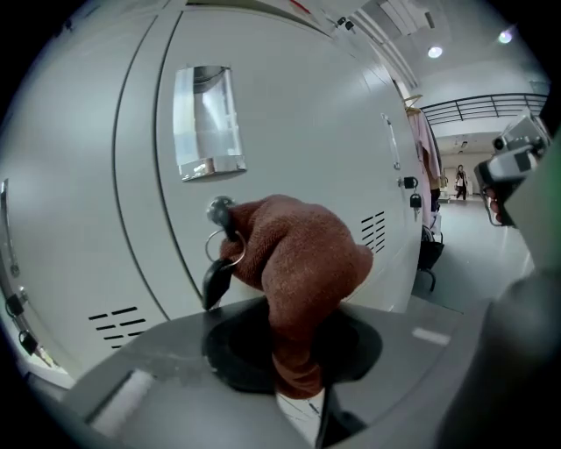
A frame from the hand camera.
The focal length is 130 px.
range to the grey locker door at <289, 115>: 9.4cm
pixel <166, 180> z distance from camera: 6.4cm
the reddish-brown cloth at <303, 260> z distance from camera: 6.3cm
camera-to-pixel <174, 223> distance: 7.0cm
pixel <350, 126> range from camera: 12.7cm
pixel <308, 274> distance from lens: 6.2cm
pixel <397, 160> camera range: 19.5cm
